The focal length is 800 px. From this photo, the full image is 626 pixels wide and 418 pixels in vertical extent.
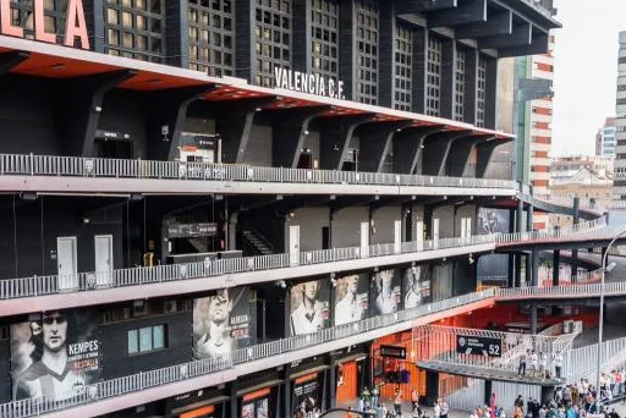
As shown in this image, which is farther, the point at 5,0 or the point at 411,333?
the point at 411,333

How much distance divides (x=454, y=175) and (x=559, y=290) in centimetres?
1057

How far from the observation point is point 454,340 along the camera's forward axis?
141 feet

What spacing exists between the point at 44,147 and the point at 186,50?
756 centimetres

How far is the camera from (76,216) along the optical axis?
90.3 feet

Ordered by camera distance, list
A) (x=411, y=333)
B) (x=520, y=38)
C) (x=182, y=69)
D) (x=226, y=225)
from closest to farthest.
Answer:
(x=182, y=69)
(x=226, y=225)
(x=411, y=333)
(x=520, y=38)

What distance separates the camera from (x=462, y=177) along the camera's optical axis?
53.3m

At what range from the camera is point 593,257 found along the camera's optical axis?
245 feet

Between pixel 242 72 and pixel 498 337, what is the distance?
1845 centimetres

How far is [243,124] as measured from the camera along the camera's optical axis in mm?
35134

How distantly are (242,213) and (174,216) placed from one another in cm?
564

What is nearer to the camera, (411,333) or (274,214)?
(274,214)

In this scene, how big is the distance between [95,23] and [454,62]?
3125 centimetres

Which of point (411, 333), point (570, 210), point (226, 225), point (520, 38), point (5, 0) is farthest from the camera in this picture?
point (570, 210)

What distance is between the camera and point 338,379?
139ft

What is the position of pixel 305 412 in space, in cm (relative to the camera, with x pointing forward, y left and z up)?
(3873, 39, -1004)

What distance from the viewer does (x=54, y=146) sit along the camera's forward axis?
27050mm

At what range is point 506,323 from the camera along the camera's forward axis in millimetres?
58896

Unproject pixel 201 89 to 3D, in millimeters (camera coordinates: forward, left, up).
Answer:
(30092, 4172, 4387)

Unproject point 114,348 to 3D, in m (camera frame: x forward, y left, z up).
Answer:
(28.60, 7.26, -5.11)

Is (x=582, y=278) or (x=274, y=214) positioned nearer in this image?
(x=274, y=214)

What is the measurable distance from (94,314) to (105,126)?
6800mm

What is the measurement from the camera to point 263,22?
37.9 meters
